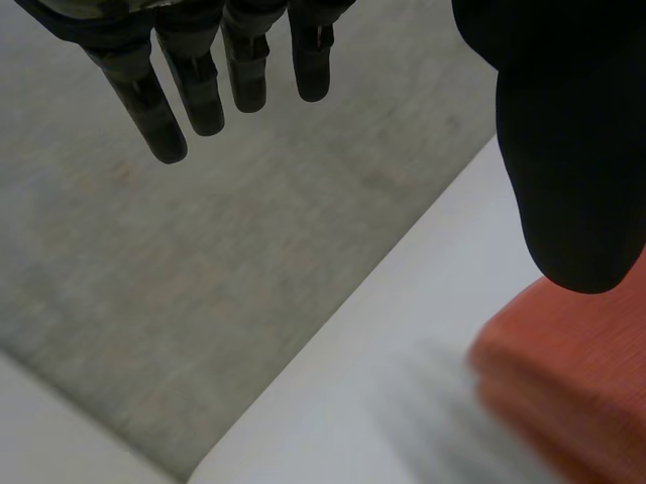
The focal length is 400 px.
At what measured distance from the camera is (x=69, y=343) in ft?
2.009

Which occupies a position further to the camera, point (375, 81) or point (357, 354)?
point (375, 81)

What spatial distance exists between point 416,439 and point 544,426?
104mm

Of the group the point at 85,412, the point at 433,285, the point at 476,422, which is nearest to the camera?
the point at 476,422

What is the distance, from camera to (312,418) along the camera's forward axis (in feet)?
1.499

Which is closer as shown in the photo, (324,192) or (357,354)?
(357,354)

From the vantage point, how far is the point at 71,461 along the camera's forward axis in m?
0.525

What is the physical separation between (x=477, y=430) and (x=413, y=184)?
502 millimetres

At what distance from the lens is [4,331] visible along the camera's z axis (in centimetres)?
59.4

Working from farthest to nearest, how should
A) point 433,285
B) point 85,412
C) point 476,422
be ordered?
point 85,412 → point 433,285 → point 476,422

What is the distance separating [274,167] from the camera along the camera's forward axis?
2.162 ft

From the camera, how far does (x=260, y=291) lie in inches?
26.20

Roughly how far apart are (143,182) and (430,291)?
0.464 meters

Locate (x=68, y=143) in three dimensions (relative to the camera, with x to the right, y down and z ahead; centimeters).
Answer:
(-38.9, -15.5, 59.7)

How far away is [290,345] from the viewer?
2.230ft

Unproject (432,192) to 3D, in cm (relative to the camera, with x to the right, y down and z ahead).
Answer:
(19.6, -9.6, 71.5)

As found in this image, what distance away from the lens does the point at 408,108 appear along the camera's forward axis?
2.291 ft

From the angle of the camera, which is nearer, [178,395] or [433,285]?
[433,285]

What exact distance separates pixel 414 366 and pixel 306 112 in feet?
1.507

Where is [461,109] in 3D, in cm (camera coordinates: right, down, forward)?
(25.1, -24.8, 71.8)

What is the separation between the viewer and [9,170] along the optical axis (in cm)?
58.4

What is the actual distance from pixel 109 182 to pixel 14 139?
142 mm

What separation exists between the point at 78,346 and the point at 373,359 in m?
0.473
